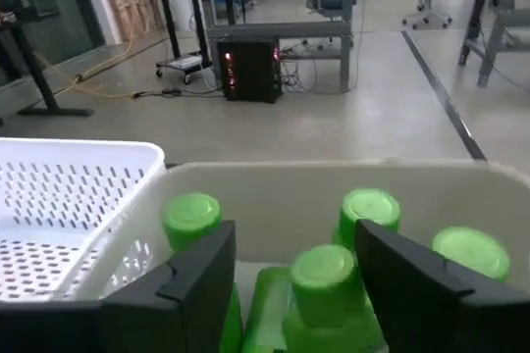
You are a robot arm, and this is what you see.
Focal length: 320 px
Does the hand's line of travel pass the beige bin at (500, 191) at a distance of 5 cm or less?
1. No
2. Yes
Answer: 1. No
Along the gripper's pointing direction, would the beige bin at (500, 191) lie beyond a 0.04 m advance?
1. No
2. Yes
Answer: 2. Yes
